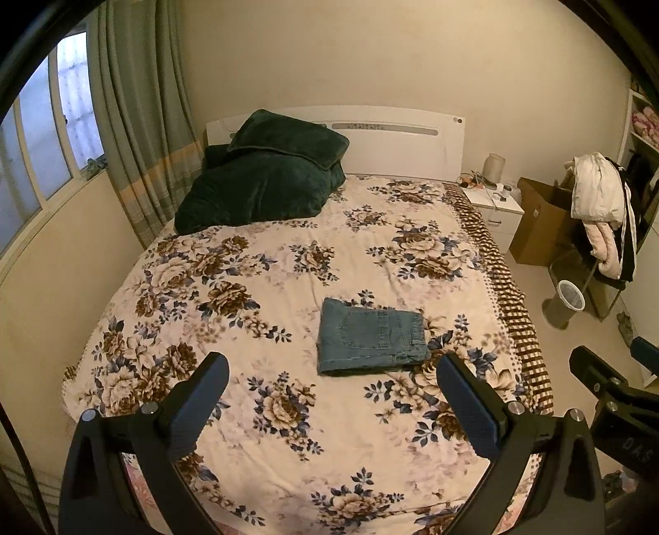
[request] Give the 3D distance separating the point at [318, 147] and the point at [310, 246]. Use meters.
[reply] 0.655 meters
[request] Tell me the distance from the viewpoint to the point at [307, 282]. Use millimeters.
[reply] 914 millimeters
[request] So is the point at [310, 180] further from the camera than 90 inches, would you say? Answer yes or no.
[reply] no
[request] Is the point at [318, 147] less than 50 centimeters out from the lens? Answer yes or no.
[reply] no
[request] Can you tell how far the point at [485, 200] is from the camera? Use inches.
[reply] 55.5 inches
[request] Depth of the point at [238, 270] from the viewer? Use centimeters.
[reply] 97.0 centimeters
